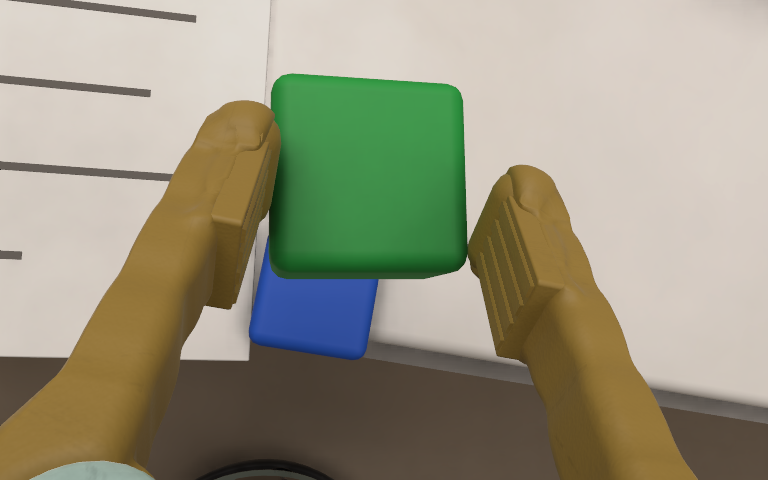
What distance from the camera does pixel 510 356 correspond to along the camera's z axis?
116mm

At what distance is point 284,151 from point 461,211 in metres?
0.046

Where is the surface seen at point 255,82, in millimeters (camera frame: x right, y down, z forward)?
(-70, -86, 309)

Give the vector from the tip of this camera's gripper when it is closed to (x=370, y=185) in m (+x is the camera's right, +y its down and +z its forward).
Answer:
(-0.003, -0.002, 0.002)

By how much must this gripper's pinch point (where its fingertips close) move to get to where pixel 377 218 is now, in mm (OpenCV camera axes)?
(-1, 6, 1)

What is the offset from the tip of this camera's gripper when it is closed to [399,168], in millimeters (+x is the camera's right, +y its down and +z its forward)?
(5, -6, 4)

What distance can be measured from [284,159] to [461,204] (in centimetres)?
4.5

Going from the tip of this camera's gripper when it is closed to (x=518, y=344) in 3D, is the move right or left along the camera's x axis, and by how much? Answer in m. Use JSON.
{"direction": "right", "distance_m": 0.028}

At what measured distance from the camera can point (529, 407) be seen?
3.570 feet

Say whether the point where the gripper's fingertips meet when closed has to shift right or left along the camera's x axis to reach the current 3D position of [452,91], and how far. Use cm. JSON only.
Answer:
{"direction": "right", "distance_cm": 1.8}

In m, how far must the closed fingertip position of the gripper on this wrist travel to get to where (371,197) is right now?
0.003

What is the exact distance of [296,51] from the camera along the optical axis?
0.318 metres

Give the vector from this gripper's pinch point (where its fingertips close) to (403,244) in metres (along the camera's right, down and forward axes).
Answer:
(0.005, 0.013, 0.002)

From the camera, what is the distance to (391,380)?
1.045 meters

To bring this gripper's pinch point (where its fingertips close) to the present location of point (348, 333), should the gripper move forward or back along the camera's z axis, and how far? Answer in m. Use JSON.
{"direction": "forward", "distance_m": 0.155}

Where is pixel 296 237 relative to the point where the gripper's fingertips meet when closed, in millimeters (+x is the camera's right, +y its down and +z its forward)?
(-20, 11, -3)

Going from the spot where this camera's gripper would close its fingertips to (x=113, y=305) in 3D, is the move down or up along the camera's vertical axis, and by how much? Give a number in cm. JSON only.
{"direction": "down", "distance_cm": 2.0}

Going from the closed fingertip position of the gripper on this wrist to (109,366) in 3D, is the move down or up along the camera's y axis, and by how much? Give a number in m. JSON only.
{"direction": "down", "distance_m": 0.027}

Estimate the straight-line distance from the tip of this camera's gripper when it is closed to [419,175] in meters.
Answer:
0.012

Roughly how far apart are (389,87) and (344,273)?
0.048 metres
